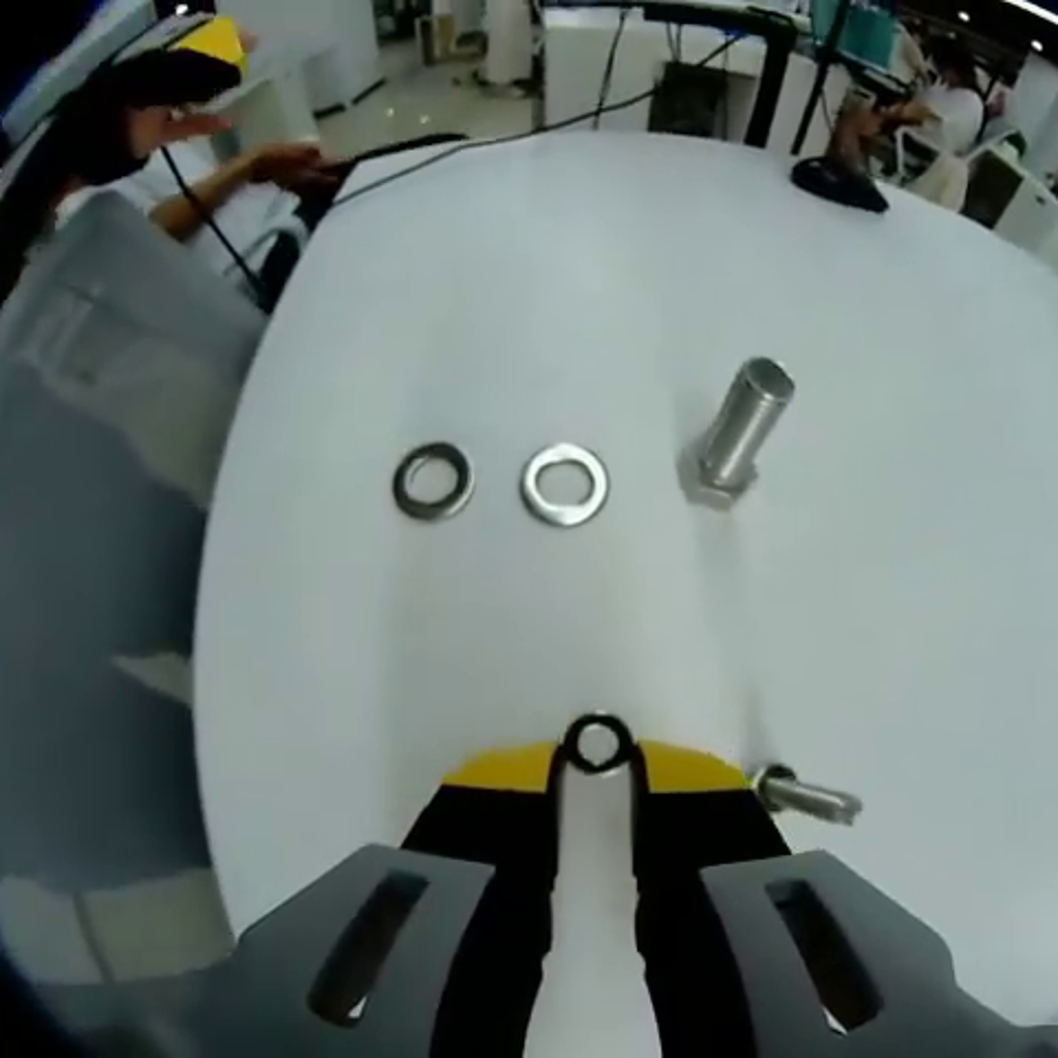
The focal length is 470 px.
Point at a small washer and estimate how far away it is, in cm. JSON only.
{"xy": [563, 516], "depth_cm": 18.1}
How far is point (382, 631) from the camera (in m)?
0.164
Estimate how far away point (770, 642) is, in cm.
16.6
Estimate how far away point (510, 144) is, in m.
0.315
